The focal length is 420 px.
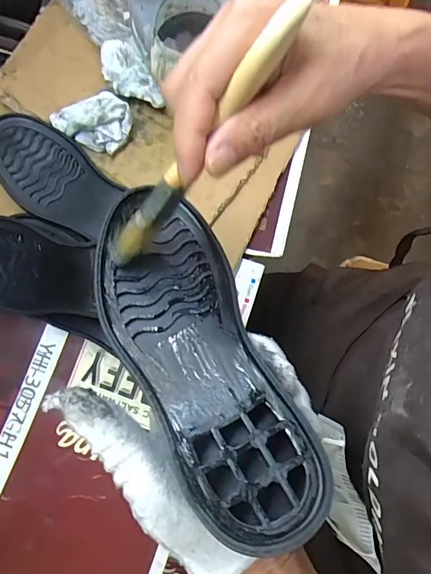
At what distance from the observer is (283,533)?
0.17 metres

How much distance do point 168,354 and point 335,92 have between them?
15.1 cm

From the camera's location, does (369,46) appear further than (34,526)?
No

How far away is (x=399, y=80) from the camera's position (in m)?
0.24

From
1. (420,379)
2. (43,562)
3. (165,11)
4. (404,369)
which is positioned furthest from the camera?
(165,11)

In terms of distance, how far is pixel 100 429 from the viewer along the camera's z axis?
185 mm

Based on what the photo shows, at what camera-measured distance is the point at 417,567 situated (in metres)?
0.18

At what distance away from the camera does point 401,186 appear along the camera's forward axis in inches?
51.00

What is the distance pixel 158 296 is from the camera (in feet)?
0.79

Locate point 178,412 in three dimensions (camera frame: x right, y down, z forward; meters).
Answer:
(-0.017, 0.057, 0.193)

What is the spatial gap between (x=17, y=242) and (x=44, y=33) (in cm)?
25.0

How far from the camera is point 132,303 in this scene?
0.24 metres

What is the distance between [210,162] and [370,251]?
1.18 meters

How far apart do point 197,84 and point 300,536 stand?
0.619ft

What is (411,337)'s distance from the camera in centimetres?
20.6

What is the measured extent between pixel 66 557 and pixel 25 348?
6.92 inches

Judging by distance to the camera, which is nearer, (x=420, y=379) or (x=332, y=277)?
(x=420, y=379)

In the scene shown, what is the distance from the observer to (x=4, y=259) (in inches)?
14.44

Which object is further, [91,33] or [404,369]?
[91,33]

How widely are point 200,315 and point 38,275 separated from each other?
19.0cm

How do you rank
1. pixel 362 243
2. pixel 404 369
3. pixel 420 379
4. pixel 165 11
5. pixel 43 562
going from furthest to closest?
pixel 362 243 → pixel 165 11 → pixel 43 562 → pixel 404 369 → pixel 420 379

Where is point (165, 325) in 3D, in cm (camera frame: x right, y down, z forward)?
(-2.7, 2.1, 22.8)

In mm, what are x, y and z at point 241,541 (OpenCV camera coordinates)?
(10, 99, 163)
